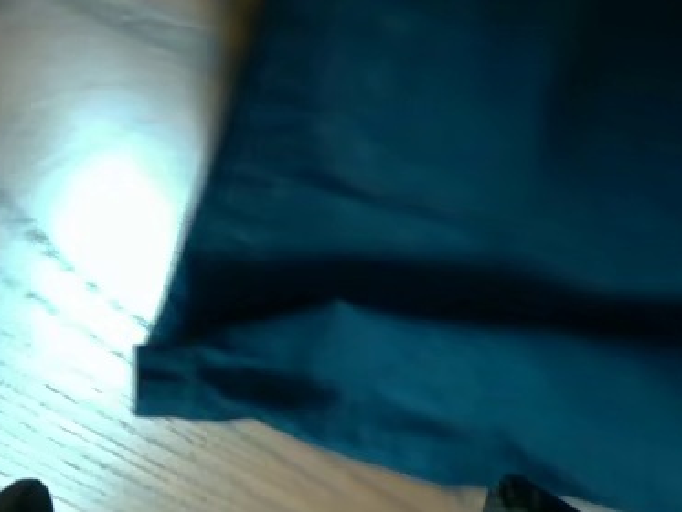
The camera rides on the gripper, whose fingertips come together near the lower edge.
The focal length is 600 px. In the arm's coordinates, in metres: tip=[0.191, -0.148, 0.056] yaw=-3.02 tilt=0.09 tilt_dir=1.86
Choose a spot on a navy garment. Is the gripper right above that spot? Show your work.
Navy garment: pixel (511, 282)
Spot straight below the gripper: (263, 288)
Offset right in the picture ~ 0.065 m
Offset up in the picture ~ 0.003 m
Picture right, in the arm's axes = (cos(yaw), sin(yaw)) = (cos(-3.02), sin(-3.02)) = (-0.993, -0.121)
Picture up, in the arm's axes = (-sin(yaw), cos(yaw)) = (0.121, -0.993)
Move = offset right * picture right + offset up * picture up = 0.065 * (-0.993, -0.121) + 0.003 * (0.121, -0.993) = (-0.064, -0.011) m
New position = tip + move = (0.191, -0.148) + (-0.064, -0.011) = (0.127, -0.159) m
Distance to move = sqrt((-0.064)**2 + (-0.011)**2) = 0.065 m
Lined up (within 0.02 m)? 0.065 >= 0.02, so no
